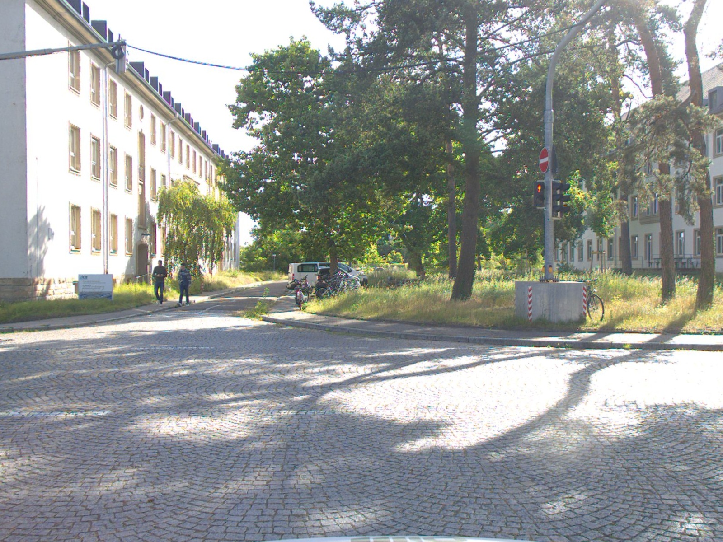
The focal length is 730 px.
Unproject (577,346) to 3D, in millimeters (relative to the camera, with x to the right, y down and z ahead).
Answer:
(4410, 1478, 14884)

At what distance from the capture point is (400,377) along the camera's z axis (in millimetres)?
9972

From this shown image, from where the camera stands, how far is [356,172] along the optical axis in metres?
22.1

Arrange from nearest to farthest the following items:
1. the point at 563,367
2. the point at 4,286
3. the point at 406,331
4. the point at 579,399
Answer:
the point at 579,399 < the point at 563,367 < the point at 406,331 < the point at 4,286

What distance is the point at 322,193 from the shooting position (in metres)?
20.9

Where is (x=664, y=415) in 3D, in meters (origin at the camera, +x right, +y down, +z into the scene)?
(3.11, 1.41, 7.47)

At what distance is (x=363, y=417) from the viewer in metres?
7.48

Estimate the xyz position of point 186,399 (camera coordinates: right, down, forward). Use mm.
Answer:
(-2039, 1422, 8548)

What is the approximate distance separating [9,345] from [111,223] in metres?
25.6

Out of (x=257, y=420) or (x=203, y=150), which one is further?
(x=203, y=150)

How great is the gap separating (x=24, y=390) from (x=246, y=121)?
31857 mm

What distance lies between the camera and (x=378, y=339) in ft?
52.4

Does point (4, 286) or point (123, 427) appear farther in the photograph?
point (4, 286)

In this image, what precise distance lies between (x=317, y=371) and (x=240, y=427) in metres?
3.53

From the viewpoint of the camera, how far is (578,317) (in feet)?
57.5

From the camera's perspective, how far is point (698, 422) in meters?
7.07

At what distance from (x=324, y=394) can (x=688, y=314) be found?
1257 centimetres

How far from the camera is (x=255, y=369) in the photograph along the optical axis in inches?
422

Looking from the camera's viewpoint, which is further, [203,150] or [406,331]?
[203,150]

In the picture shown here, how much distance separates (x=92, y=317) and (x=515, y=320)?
14.2m

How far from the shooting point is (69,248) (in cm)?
3276

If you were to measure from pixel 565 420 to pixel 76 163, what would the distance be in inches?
1241

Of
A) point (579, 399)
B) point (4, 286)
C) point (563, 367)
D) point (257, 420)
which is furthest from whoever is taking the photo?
point (4, 286)
